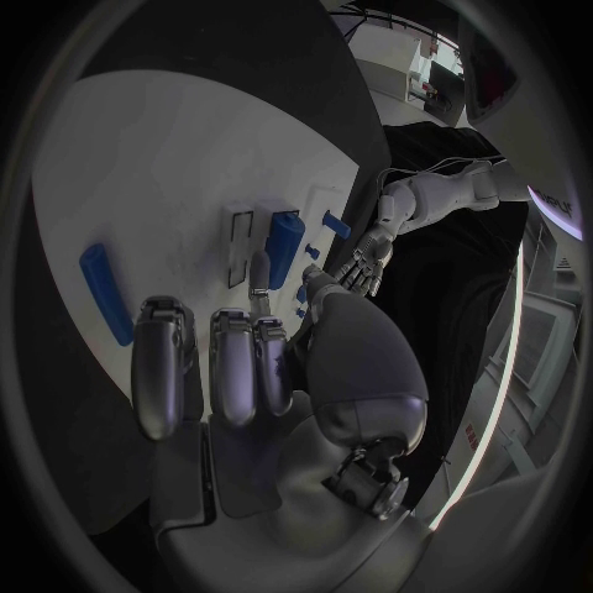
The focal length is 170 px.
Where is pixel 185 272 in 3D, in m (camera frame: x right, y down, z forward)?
(-0.077, -0.014, 0.106)

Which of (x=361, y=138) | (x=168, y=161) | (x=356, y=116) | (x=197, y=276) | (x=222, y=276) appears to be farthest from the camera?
(x=361, y=138)

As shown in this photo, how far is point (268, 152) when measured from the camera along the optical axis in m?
0.113

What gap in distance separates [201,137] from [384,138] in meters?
0.469

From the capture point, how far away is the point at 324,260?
0.359m

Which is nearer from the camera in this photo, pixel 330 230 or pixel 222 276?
pixel 222 276

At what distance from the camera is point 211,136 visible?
0.244ft

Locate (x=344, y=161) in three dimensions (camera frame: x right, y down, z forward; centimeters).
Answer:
(7.9, -16.4, 21.5)

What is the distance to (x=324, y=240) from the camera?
0.293 m

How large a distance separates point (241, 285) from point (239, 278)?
0.095ft

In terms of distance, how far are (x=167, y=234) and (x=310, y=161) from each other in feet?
0.492

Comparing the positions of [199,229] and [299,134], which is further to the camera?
[299,134]

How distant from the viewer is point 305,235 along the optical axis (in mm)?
221

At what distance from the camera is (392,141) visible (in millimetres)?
890

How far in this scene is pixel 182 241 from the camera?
0.305ft

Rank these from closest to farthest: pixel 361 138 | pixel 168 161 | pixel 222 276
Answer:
pixel 168 161, pixel 222 276, pixel 361 138

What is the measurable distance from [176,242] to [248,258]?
6.4 cm

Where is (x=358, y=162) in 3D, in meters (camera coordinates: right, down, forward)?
(0.128, -0.205, 0.265)

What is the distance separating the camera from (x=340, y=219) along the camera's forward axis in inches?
12.65

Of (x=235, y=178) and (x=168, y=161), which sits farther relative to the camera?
(x=235, y=178)

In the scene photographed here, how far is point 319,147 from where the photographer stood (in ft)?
0.512

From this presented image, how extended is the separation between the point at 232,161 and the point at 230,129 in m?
0.018

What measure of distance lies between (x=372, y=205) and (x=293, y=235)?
57.2 centimetres
